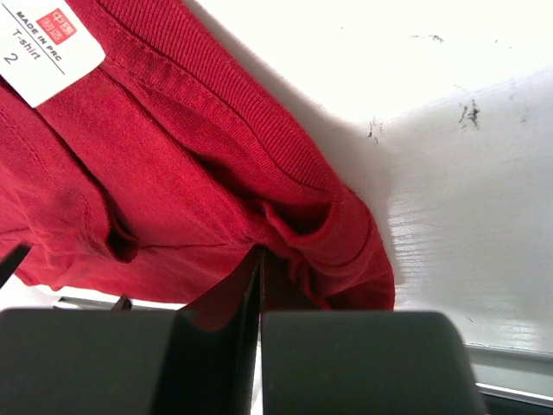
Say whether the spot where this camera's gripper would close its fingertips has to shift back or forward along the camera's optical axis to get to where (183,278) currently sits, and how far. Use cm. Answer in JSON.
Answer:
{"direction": "forward", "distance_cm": 6.8}

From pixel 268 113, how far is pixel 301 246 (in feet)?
0.15

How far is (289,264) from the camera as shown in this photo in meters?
0.14

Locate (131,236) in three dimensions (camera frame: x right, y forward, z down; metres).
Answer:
(-0.084, 0.196, 0.014)

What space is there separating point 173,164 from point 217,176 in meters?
0.02

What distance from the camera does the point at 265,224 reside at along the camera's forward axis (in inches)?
5.00

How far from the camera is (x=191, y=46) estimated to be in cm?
9.2

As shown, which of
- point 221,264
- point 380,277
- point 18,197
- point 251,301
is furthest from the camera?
point 18,197

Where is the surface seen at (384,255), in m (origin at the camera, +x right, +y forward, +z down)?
(0.040, 0.126, 0.016)

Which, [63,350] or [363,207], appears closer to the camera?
[63,350]

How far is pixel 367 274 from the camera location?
134mm

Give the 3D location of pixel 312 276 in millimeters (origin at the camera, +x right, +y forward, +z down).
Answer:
(15, 142, 27)

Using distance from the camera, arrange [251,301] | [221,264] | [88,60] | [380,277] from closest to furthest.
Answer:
[251,301] < [88,60] < [380,277] < [221,264]

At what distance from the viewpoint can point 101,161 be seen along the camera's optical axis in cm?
14.7

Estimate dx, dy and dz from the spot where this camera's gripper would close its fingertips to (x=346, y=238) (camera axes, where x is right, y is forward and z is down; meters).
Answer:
(0.030, -0.035, -0.008)

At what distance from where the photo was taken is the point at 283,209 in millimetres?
121

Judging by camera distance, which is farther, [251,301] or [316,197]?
[316,197]

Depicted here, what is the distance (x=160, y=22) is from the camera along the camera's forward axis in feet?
0.30

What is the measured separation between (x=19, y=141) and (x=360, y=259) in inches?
6.42

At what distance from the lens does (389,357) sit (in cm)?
3.1

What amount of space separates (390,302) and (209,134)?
0.334 feet

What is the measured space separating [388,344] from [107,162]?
0.14 m

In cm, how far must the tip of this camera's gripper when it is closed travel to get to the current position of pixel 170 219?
4.6

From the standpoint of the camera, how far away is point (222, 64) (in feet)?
0.30

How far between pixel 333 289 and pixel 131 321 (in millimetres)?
118

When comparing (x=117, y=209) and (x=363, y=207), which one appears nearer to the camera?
(x=363, y=207)

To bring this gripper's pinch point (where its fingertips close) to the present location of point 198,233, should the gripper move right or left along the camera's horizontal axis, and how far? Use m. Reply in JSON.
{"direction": "left", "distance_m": 0.030}
